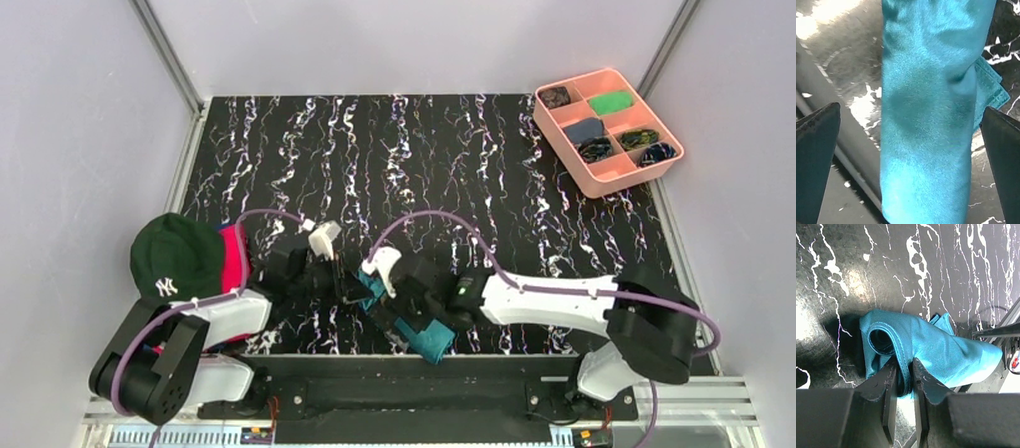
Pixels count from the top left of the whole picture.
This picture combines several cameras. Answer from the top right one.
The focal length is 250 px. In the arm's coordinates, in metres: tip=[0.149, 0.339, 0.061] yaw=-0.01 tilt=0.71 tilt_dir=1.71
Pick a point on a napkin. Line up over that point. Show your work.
Napkin: at (927, 83)
Where the gripper would land: (908, 109)
Gap right in the picture ≈ 0.012 m
Gap up in the picture ≈ 0.017 m
Picture right, in the arm's axes = (cos(yaw), sin(yaw)) = (cos(-0.01), sin(-0.01)) = (1.000, -0.010)
Picture up, in the arm's axes = (-sin(yaw), cos(yaw)) = (0.010, 1.000)
Move = gap right · picture right + gap up · picture up = 0.012 · (1.000, -0.010) + 0.017 · (0.010, 1.000) = (0.012, 0.017) m
Target = tip + move = (0.149, 0.339) + (0.012, 0.017) = (0.161, 0.356) m
Length of the move = √(0.012² + 0.017²) = 0.021 m
Lined up to begin with (within 0.02 m)? 0.021 ≥ 0.02, so no
